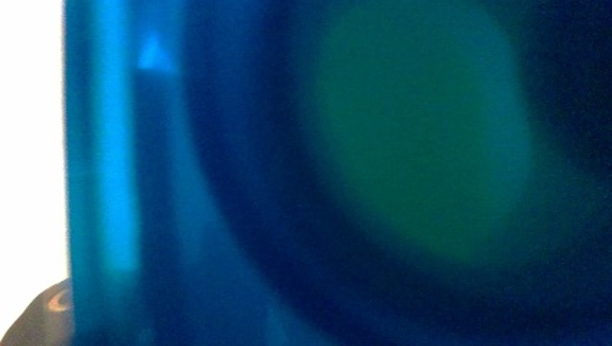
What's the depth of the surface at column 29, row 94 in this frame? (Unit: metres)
0.255
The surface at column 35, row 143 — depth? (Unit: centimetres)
24.9
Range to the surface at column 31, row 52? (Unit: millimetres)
260
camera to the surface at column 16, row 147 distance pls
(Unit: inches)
9.8
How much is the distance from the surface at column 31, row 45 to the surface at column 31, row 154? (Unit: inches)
3.7
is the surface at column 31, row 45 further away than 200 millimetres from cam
yes
